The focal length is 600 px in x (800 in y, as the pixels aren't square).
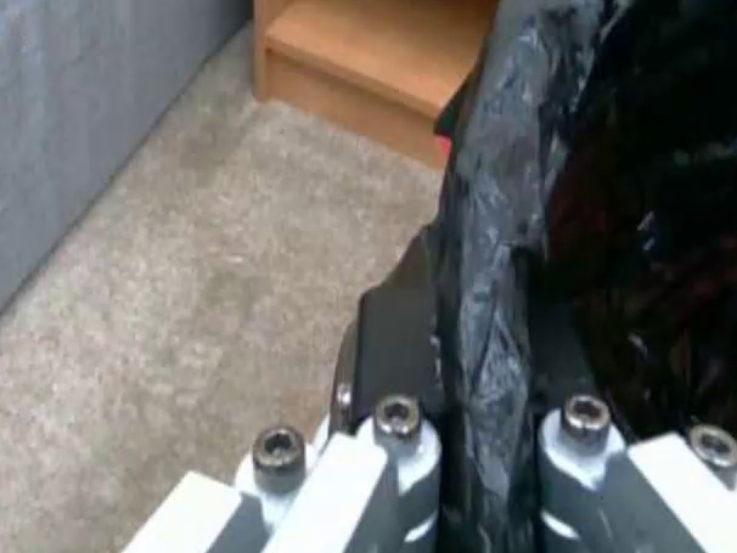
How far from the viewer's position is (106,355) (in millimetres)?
493

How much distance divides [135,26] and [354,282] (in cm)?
27.5

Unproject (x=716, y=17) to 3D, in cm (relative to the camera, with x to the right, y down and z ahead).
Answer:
(9.5, -5.3, 15.7)

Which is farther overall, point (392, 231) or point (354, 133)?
point (354, 133)

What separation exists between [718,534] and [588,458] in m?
0.023

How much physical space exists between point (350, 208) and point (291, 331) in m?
0.137

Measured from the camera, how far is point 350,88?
66.2 centimetres

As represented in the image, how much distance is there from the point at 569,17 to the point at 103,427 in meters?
0.434

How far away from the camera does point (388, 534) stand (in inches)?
3.41

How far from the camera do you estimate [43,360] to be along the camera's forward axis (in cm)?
48.3

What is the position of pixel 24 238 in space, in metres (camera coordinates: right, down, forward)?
(-0.278, -0.023, 0.495)

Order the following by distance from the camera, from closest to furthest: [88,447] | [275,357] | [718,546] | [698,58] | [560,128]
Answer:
[718,546] → [560,128] → [698,58] → [88,447] → [275,357]

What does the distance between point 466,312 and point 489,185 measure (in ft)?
0.062

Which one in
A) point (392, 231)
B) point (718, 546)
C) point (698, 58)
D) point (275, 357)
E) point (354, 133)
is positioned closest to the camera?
point (718, 546)

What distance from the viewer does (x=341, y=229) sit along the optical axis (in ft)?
1.973

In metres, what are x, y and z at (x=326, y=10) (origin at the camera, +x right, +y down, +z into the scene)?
(-0.048, -0.235, 0.703)

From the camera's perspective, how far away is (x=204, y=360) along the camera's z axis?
19.73 inches

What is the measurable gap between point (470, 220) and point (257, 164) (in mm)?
562

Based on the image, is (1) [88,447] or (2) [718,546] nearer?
(2) [718,546]

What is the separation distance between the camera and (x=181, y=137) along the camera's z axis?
25.65 inches

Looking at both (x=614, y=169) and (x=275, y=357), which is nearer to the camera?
(x=614, y=169)

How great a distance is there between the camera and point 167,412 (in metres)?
0.472

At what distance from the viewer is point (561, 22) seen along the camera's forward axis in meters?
0.117
